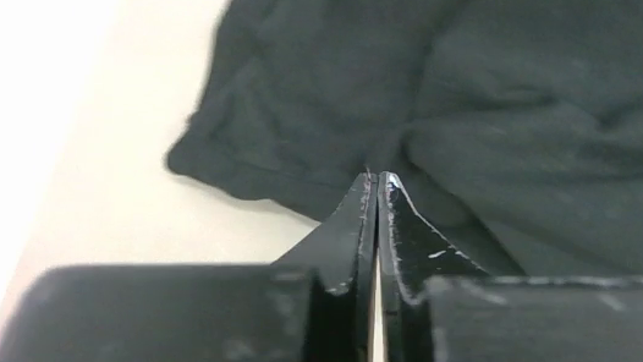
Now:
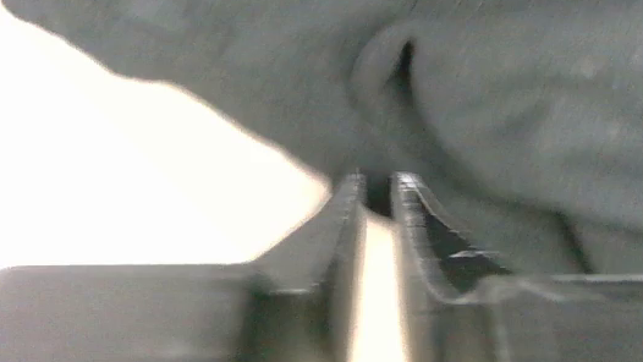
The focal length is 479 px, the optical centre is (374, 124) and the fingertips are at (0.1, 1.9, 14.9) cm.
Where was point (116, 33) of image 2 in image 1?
[239, 174]
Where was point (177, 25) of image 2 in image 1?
[274, 164]
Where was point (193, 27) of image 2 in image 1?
[283, 164]
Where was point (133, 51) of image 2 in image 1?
[250, 183]
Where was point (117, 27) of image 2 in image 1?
[239, 171]
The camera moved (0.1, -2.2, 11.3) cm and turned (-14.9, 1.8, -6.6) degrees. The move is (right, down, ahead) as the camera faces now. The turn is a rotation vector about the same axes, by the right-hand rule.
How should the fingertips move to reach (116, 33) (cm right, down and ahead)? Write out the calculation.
In image 1: (239, 174)
Lens distortion: small
Corrected for the turn = (239, 174) rotated by (14.9, -1.8, 6.6) degrees = (223, 32)
Parallax in x = 223 − 116 = 107 px
Pixels from centre = 223 − 374 = -151 px
Depth = (focal length × move right − pixels from centre × move ahead) ÷ parallax = (479 × 0.1 − (-151) × 11.3) ÷ 107 = (47.9 − (-1706.3)) ÷ 107 = 1754.2 ÷ 107 = 16.4 cm
Right of the camera = (x − centre x) × depth ÷ focal length = (116 − 374) × 16.4 ÷ 479 = -8.8 cm
Down from the camera = (y − centre y) × depth ÷ focal length = (33 − 124) × 16.4 ÷ 479 = -3.1 cm
From the fingertips = (right, down, depth) − fingertips = (-8.8, -3.1, 16.4) − (0.1, 1.9, 14.9) = (-8.9, -5.0, 1.5) cm
Between the fingers? no
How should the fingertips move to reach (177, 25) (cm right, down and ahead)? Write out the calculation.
In image 1: (274, 164)
Lens distortion: small
Corrected for the turn = (274, 164) rotated by (14.9, -1.8, 6.6) degrees = (260, 25)
Parallax in x = 260 − 177 = 83 px
Pixels from centre = 260 − 374 = -114 px
Depth = (focal length × move right − pixels from centre × move ahead) ÷ parallax = (479 × 0.1 − (-114) × 11.3) ÷ 83 = (47.9 − (-1288.2)) ÷ 83 = 1336.1 ÷ 83 = 16.1 cm
Right of the camera = (x − centre x) × depth ÷ focal length = (177 − 374) × 16.1 ÷ 479 = -6.6 cm
Down from the camera = (y − centre y) × depth ÷ focal length = (25 − 124) × 16.1 ÷ 479 = -3.3 cm
From the fingertips = (right, down, depth) − fingertips = (-6.6, -3.3, 16.1) − (0.1, 1.9, 14.9) = (-6.7, -5.2, 1.2) cm
Between the fingers? no
